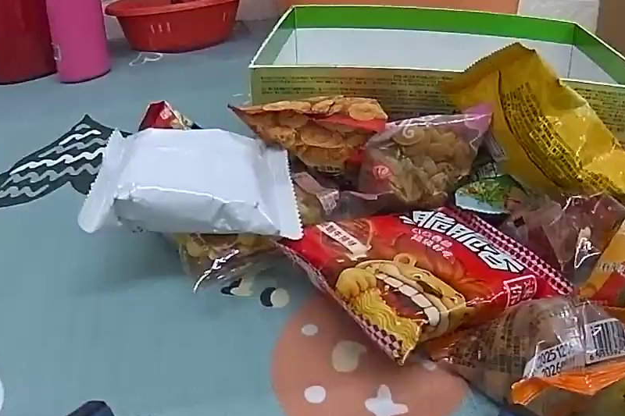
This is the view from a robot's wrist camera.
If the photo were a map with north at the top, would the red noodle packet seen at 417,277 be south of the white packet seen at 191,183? Yes
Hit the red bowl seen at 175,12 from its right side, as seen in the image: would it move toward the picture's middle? No
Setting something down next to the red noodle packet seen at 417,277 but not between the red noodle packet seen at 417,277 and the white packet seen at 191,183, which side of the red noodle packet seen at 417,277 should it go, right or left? Right
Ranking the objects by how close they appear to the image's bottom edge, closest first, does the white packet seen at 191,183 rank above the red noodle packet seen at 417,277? No
